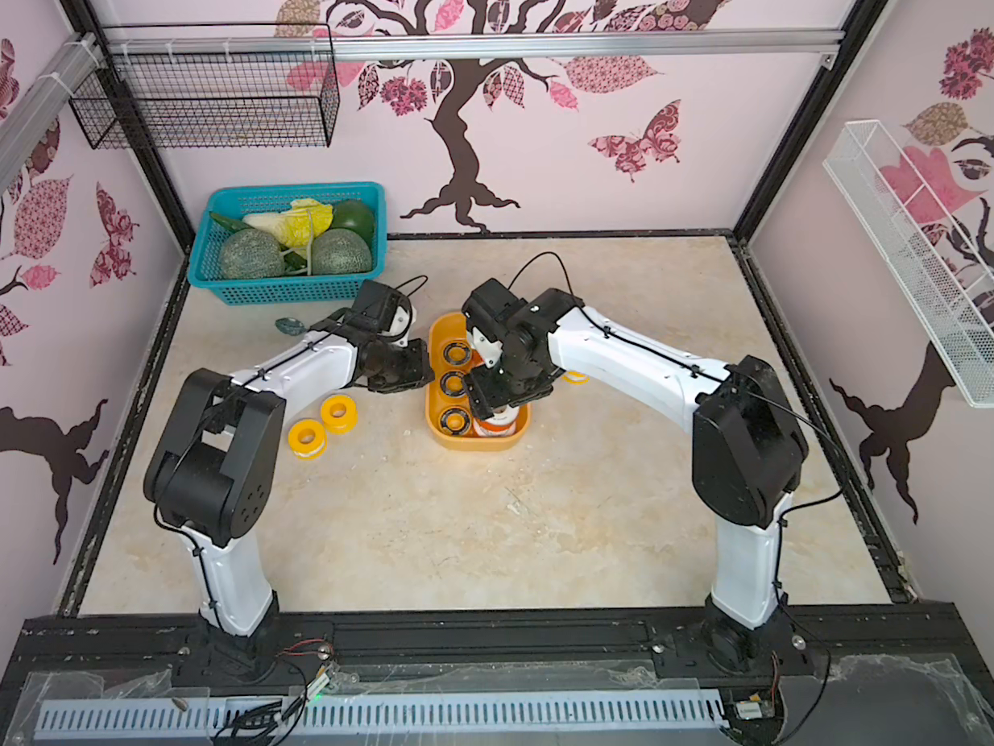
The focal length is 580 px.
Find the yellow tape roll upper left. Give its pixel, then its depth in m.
(340, 414), 0.962 m
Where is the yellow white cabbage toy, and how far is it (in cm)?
(295, 228), 113.1 cm
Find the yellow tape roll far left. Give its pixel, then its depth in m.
(307, 440), 0.932 m
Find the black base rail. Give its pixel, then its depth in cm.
(159, 674), 73.4 cm
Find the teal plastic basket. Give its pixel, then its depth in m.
(209, 279), 1.087 m
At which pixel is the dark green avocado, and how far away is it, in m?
(355, 214), 1.158 m
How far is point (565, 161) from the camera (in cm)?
116.5
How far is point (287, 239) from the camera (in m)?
1.146
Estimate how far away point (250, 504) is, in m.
0.515
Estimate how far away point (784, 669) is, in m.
0.724
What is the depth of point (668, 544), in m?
0.839
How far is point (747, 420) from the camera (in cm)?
55.7
